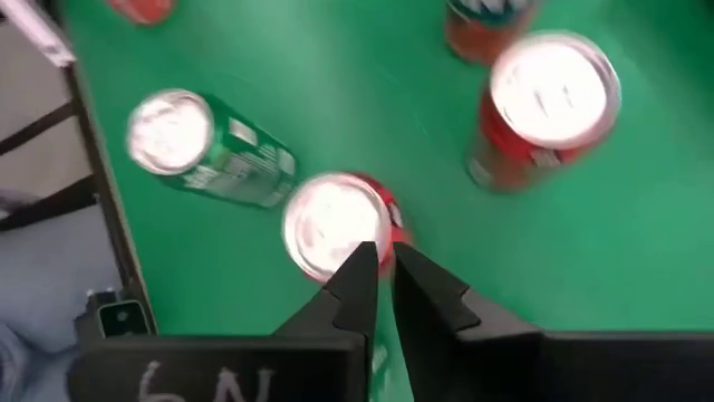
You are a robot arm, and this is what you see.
### Suppose the silver-topped can @ (336, 218) stays put and the green can @ (196, 144) gets nudged away from it. Seen from the camera, does the green can @ (196, 144) slide right or left?
left

### If the robot visits the red Coca-Cola can @ (549, 109) first and then the green can @ (196, 144), which way does it travel between them, left or right?
left

### Does a band rising from the image's bottom edge touch the silver-topped can @ (336, 218) before it touches the red Coca-Cola can @ (549, 109)?
yes

### With a dark bar growing down from the image's top, would the red Coca-Cola can @ (549, 109) stay uncovered longer than the silver-topped can @ (336, 218)?
no

### If you removed whichever of the red Coca-Cola can @ (549, 109) or the silver-topped can @ (336, 218) is further left in the image, which would remain?
the red Coca-Cola can

